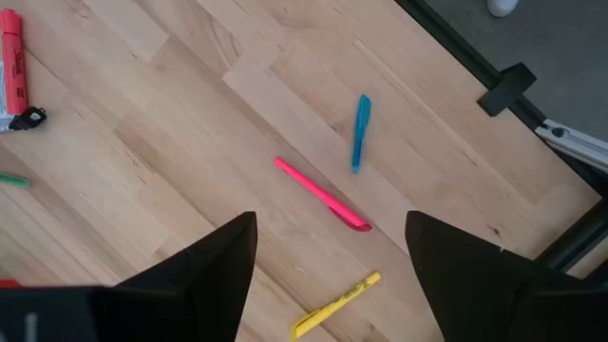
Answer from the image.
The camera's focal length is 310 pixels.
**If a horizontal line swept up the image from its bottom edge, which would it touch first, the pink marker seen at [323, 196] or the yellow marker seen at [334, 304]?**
The yellow marker.

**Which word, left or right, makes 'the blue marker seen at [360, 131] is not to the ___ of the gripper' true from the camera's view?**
Left.

